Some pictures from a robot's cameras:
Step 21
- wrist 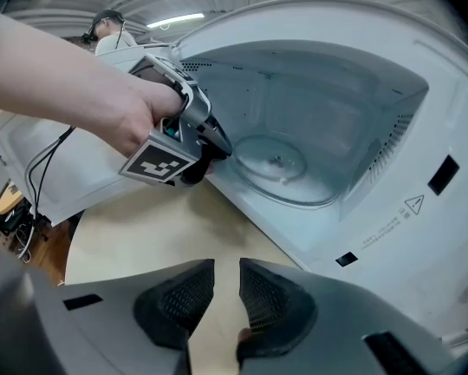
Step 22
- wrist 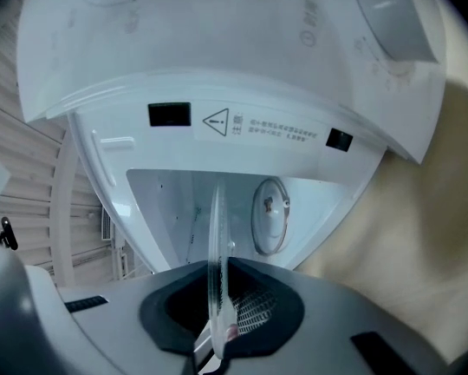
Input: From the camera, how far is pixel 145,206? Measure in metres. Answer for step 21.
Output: 0.22
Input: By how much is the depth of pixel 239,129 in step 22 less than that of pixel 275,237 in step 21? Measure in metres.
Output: 0.11
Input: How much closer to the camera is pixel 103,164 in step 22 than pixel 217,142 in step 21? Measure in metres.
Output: 0.13
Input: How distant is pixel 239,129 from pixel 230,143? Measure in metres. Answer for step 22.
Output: 0.01
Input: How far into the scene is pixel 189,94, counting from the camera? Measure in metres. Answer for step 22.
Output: 0.05
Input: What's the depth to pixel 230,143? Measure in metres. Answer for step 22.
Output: 0.07
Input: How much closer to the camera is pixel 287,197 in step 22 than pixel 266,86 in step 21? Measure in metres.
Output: 0.09
